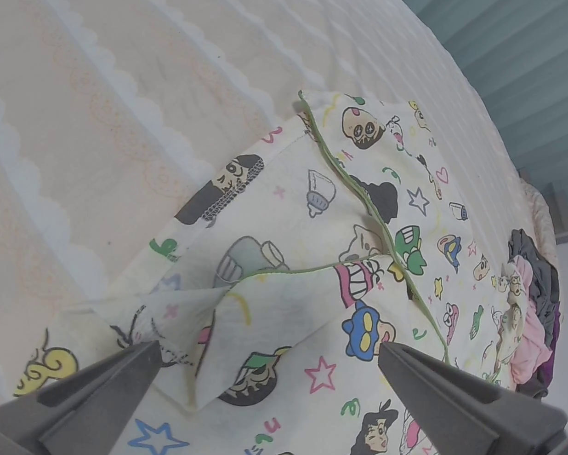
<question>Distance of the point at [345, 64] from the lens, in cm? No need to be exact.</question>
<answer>Maybe 25 centimetres.</answer>
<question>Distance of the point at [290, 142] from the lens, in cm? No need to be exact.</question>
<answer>Maybe 17 centimetres.</answer>
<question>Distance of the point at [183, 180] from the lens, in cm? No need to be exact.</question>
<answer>Maybe 12 centimetres.</answer>
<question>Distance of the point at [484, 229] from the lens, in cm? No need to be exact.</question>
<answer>Maybe 36 centimetres.</answer>
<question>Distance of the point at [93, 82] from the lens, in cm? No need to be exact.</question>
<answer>Maybe 11 centimetres.</answer>
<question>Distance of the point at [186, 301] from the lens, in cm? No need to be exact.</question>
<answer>Maybe 11 centimetres.</answer>
